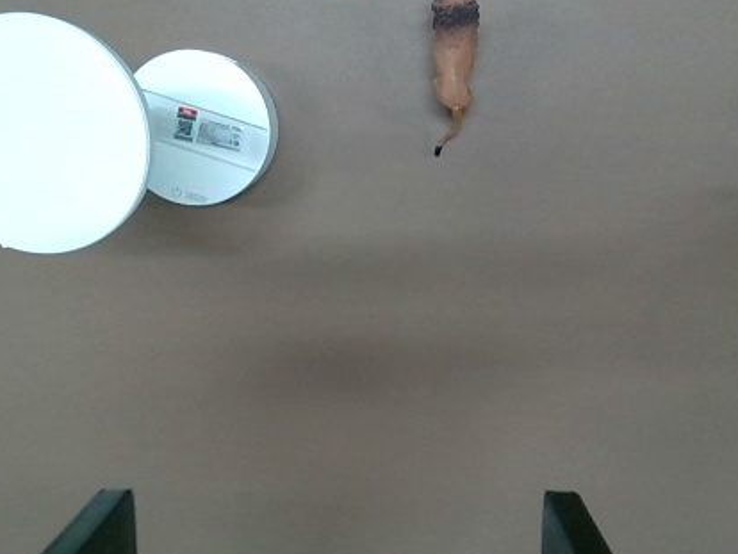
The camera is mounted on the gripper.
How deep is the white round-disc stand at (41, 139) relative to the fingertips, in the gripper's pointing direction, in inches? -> Roughly 7.1 inches ahead of the tips.
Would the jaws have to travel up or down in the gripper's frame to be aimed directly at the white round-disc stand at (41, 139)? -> Go up.
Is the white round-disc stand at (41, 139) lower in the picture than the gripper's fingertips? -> No.
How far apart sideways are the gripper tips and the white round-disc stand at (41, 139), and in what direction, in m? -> I'd say 0.158 metres left.
